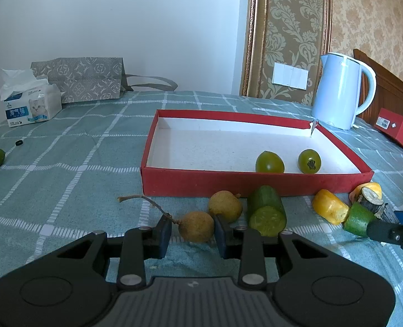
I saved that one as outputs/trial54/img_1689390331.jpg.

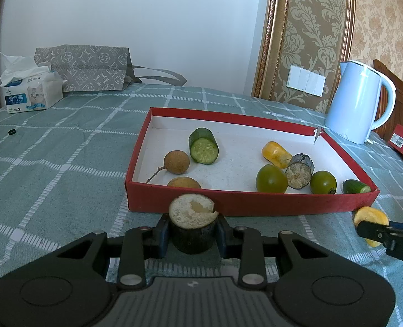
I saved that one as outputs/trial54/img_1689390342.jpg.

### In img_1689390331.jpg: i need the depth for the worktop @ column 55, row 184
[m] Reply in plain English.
The camera is 0.196 meters from the worktop @ column 55, row 184.

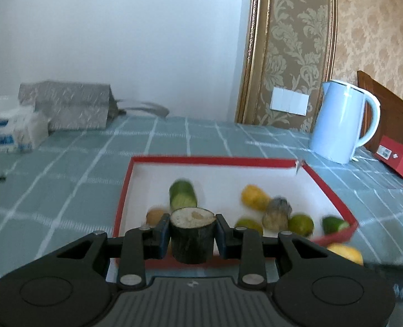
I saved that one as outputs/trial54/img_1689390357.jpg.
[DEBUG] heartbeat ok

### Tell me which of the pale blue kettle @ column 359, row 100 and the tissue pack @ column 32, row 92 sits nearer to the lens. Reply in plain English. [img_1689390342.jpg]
I'd say the tissue pack.

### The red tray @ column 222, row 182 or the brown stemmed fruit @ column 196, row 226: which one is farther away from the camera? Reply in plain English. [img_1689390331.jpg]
The red tray is the farther one.

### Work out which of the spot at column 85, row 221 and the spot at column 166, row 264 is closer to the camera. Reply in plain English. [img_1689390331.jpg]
It's the spot at column 166, row 264.

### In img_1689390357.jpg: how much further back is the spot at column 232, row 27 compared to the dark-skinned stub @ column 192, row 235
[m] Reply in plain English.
The spot at column 232, row 27 is 0.554 meters farther back.

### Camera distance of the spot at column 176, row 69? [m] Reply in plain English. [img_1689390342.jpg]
0.739 meters, roughly.

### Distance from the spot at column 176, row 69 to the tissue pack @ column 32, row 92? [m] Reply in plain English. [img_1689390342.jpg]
0.539 meters

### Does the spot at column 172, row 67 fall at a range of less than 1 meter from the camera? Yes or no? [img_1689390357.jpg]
yes

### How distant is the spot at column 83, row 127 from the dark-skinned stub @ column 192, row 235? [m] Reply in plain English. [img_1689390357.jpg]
About 0.470 meters, straight-line.

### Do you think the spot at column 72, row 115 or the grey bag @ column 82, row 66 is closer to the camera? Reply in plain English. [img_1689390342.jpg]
The spot at column 72, row 115, by the look of it.

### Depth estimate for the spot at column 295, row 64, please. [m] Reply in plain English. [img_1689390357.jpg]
The spot at column 295, row 64 sits about 0.682 meters away.

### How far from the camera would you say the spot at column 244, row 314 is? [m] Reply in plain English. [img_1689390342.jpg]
Somewhere near 0.045 meters.

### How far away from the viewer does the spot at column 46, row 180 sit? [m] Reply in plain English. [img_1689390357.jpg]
That's 0.275 meters.

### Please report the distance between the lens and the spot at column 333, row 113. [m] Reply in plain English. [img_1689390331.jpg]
It's roughly 0.529 meters from the lens.

